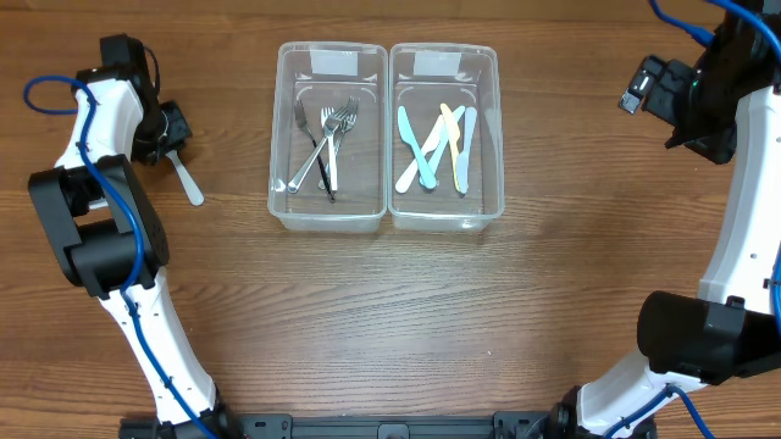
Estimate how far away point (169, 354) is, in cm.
62.4
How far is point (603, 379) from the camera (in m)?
0.657
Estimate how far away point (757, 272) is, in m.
0.434
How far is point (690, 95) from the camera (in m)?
0.582
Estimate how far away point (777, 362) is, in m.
0.456
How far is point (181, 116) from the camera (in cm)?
88.4
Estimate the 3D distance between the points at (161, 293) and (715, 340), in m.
0.536
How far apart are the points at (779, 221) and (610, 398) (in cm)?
28.2
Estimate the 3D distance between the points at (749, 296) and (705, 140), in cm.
24.6
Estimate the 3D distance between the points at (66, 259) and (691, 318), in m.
0.576
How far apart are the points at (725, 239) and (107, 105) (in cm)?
64.8
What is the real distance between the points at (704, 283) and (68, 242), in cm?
58.9
